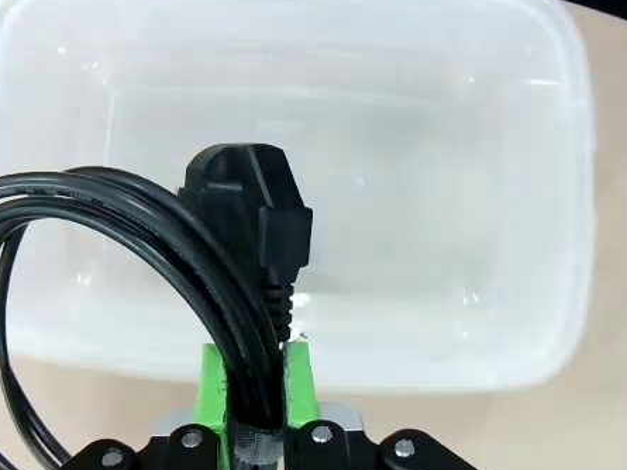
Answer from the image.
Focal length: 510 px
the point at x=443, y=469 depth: 9.6 cm
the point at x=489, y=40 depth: 28.2 cm
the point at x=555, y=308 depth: 24.7 cm
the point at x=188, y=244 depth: 12.9 cm
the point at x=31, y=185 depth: 12.7 cm
